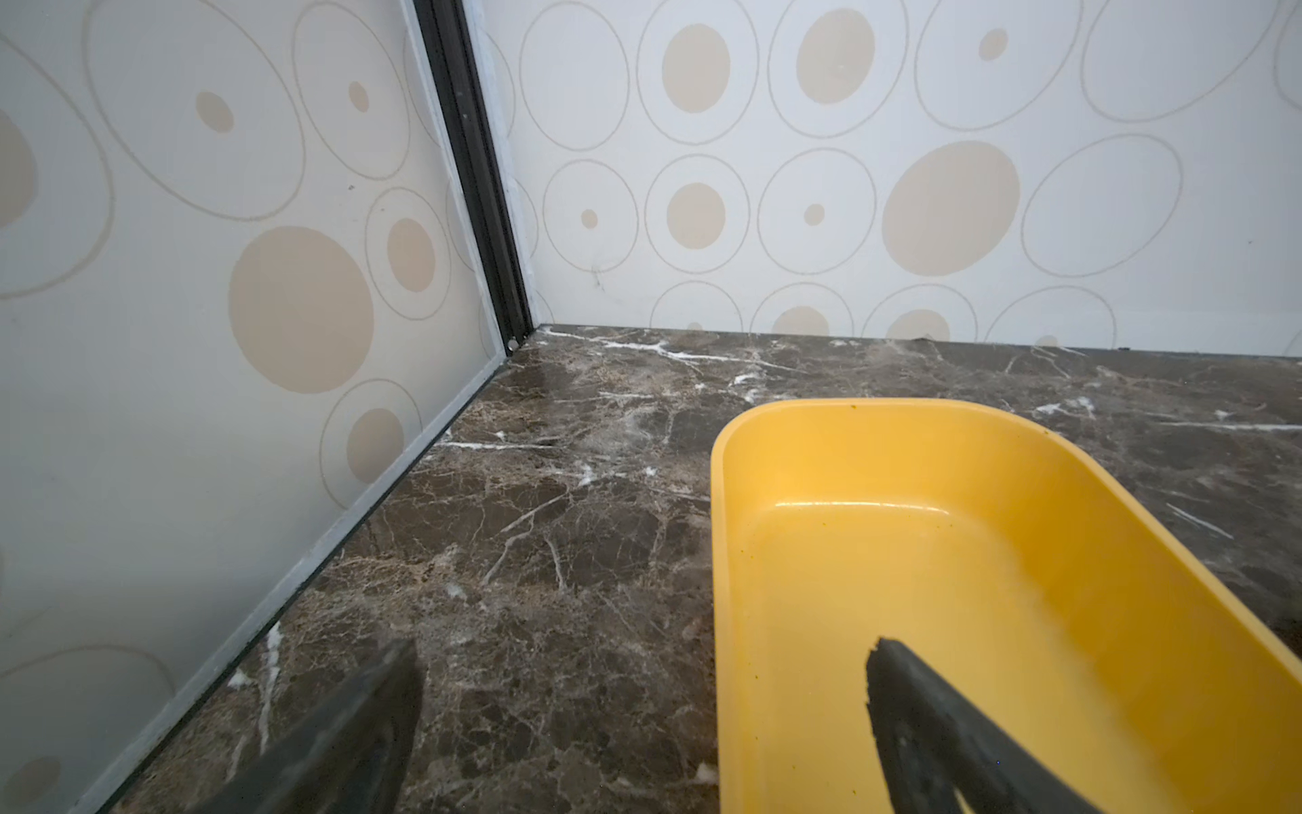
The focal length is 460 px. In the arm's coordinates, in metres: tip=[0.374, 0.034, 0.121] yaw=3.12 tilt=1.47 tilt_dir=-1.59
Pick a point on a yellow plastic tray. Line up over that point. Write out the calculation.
Yellow plastic tray: at (919, 521)
Spot straight below the gripper: below the picture
Error right in the picture ≈ 0.146 m
Error up in the picture ≈ 0.124 m
Picture right, in the arm's axes = (cos(yaw), sin(yaw)) = (cos(3.12), sin(3.12)) = (-1.000, 0.022)
Picture up, in the arm's axes = (-sin(yaw), cos(yaw)) = (-0.022, -1.000)
Move = error right × picture right + error up × picture up = 0.146 × (-1.000, 0.022) + 0.124 × (-0.022, -1.000) = (-0.149, -0.121) m
New position = tip + move = (0.374, 0.034) + (-0.149, -0.121) = (0.225, -0.087) m
Length of the move = √((-0.149)² + (-0.121)²) = 0.192 m
Lined up to begin with (within 0.02 m)? 0.192 ≥ 0.02, so no
